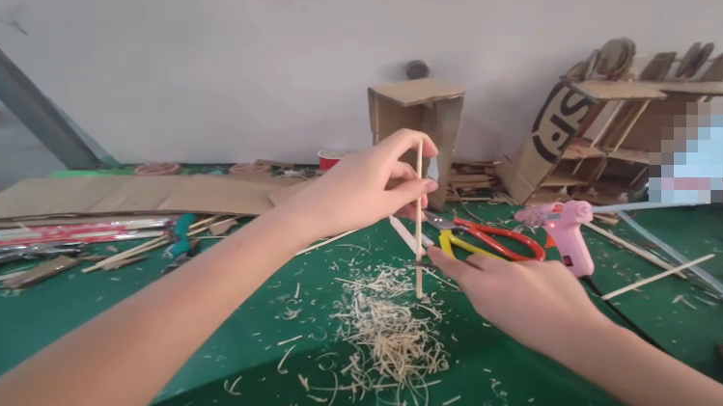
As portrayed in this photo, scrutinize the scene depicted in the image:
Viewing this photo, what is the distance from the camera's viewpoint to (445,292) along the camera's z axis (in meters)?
0.290

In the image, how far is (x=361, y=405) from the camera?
188 mm

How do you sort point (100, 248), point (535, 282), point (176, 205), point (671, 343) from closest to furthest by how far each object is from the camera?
point (535, 282)
point (671, 343)
point (100, 248)
point (176, 205)

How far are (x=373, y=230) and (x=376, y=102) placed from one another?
0.198m

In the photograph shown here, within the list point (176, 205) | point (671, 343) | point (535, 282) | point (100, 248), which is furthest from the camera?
point (176, 205)

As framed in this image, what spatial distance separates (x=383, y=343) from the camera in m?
0.231

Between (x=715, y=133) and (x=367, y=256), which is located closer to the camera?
(x=367, y=256)

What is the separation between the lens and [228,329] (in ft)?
0.866

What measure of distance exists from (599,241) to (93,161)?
2.811 ft

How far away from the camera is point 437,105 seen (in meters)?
0.366

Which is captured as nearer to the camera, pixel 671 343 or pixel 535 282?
pixel 535 282

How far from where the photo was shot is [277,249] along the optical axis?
7.43 inches

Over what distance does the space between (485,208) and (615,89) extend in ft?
0.738

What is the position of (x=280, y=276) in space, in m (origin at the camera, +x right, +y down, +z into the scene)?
(-0.088, 0.108, 0.330)

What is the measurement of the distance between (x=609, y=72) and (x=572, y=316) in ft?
1.177

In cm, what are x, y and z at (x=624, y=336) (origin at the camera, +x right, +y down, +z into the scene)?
(17.3, 11.5, 16.7)

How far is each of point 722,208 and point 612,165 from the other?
0.661 ft

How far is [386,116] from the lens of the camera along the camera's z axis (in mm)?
378

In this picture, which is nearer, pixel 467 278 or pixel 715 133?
pixel 467 278

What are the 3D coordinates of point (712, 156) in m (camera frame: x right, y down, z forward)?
(0.515, -0.091, 0.420)

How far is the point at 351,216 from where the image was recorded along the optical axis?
205 mm

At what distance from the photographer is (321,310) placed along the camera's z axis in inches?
10.91

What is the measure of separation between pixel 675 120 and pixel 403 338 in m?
0.603
